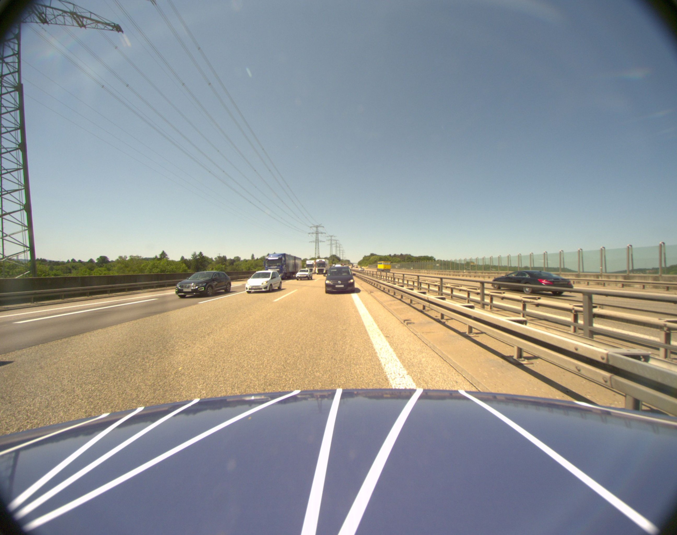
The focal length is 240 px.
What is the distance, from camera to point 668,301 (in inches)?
490

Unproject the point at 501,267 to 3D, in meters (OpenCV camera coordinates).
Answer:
(24.12, -0.45, 35.48)

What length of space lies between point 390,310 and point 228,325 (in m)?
5.29

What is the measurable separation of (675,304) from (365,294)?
14706mm

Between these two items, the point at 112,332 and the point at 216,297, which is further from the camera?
the point at 216,297

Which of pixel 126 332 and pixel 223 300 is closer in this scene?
pixel 126 332

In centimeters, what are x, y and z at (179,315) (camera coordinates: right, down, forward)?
(-611, 173, 904)

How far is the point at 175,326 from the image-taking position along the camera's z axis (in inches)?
286

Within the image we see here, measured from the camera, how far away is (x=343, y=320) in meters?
7.41

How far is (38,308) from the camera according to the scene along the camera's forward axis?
1169cm

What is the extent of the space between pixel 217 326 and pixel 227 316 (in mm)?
1481

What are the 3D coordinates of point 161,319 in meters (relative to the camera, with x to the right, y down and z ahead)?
(-6.31, 1.75, 8.43)

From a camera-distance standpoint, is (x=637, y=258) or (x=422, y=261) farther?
(x=422, y=261)

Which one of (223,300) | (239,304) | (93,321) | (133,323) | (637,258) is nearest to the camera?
(133,323)

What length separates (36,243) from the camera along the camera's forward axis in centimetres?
3074

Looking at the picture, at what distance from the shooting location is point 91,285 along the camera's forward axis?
1585 cm

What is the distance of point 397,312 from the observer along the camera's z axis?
26.8ft

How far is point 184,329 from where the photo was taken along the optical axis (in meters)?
6.87

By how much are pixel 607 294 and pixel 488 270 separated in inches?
1249

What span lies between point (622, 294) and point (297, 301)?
13.8 metres

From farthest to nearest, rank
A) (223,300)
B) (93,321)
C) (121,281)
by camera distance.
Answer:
(121,281), (223,300), (93,321)

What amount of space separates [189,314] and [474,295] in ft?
34.4

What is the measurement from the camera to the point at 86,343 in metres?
5.78
